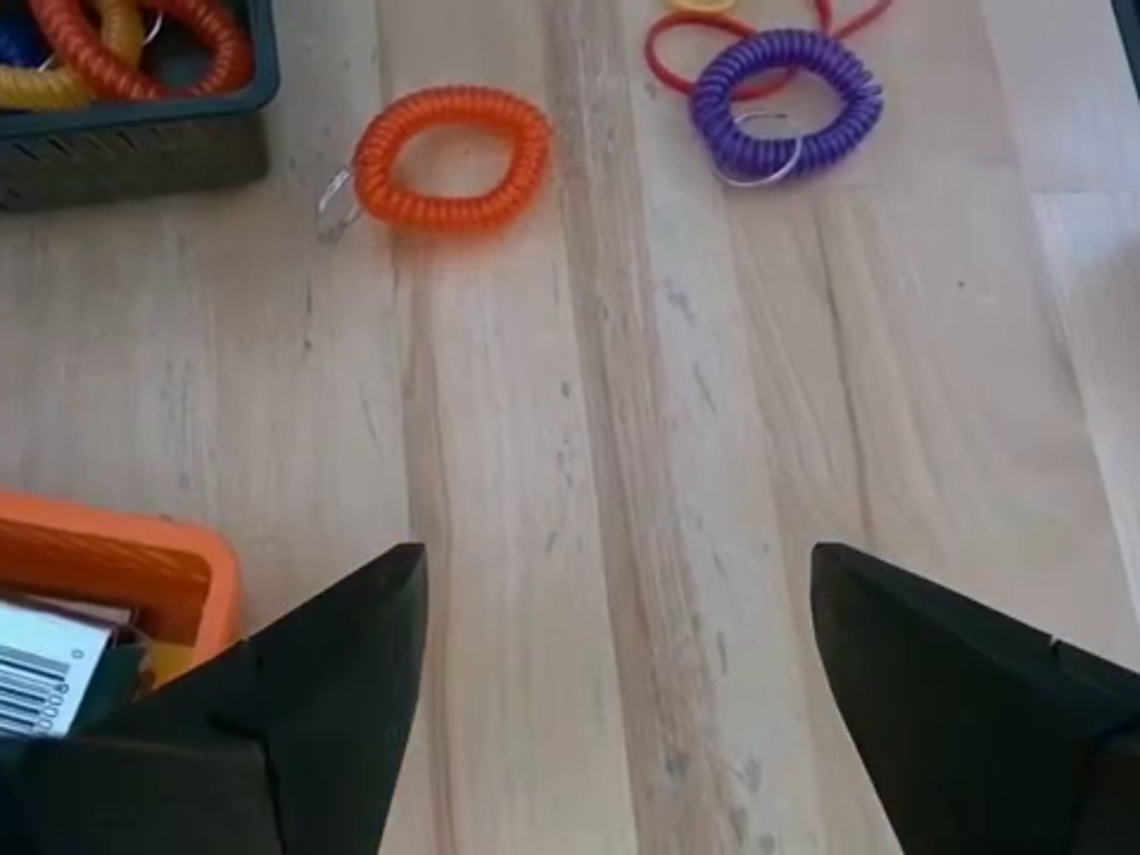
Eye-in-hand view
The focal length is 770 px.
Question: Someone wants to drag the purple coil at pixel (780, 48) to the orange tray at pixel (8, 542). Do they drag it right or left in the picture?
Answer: left

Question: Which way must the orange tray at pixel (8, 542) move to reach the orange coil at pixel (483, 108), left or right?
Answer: right

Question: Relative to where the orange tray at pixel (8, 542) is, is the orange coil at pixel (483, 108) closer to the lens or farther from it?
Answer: farther

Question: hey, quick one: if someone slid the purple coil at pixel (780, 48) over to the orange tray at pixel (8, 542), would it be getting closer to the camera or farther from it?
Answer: closer

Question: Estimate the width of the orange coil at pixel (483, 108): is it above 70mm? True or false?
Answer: false

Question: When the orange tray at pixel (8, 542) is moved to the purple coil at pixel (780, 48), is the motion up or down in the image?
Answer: up

